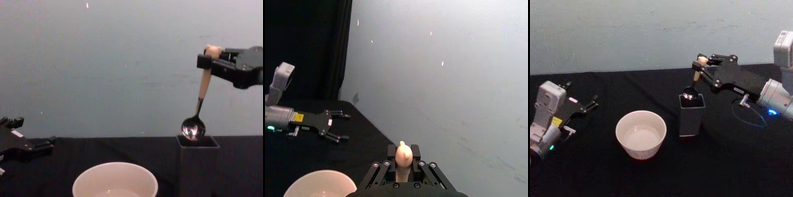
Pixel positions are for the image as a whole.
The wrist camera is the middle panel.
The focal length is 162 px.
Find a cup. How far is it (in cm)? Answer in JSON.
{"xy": [319, 180], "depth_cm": 35.0}
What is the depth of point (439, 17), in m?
0.505
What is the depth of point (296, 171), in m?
0.427
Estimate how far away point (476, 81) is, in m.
0.423
